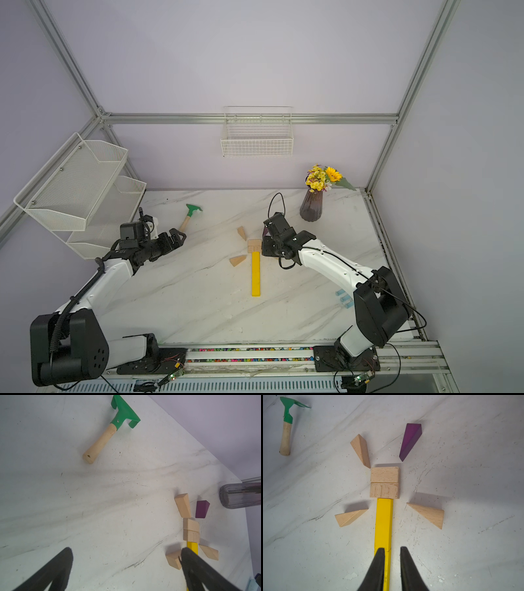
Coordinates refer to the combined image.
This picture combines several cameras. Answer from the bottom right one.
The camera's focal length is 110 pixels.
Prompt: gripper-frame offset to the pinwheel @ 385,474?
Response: Left 1.4 cm, up 1.7 cm, forward 15.0 cm.

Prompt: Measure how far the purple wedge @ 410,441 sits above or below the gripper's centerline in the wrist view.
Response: Up 7.4 cm.

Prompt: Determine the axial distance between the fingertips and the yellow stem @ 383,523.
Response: 10.6 cm.

